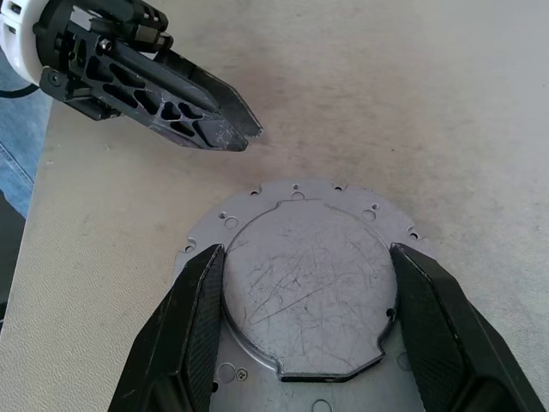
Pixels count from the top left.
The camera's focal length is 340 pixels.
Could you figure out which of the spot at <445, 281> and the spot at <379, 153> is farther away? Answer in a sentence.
Looking at the spot at <445, 281> and the spot at <379, 153>, the one further back is the spot at <379, 153>.
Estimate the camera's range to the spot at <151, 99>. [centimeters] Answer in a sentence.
The spot at <151, 99> sits 14.3 centimetres from the camera.
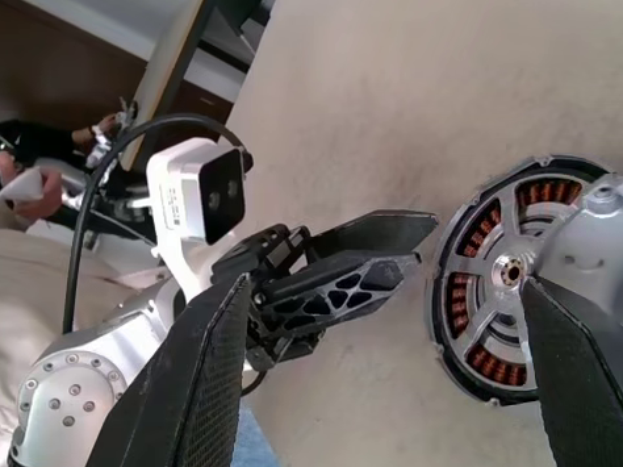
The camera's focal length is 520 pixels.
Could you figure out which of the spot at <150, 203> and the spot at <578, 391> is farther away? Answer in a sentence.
Looking at the spot at <150, 203> and the spot at <578, 391>, the one further back is the spot at <150, 203>.
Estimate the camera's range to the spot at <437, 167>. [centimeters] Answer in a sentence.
The spot at <437, 167> sits 29.4 centimetres from the camera.
